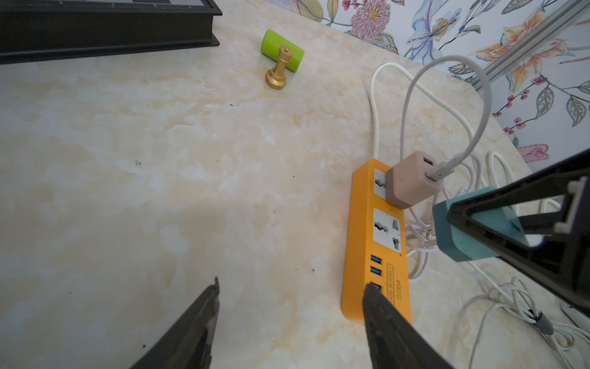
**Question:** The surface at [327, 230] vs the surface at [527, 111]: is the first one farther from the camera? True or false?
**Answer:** False

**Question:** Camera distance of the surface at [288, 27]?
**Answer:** Somewhere near 36.3 cm.

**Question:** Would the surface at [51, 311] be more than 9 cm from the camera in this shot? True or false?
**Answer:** True

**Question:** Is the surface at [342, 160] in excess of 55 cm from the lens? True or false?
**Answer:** False

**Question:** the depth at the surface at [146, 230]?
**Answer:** It's roughly 15.5 cm from the lens.

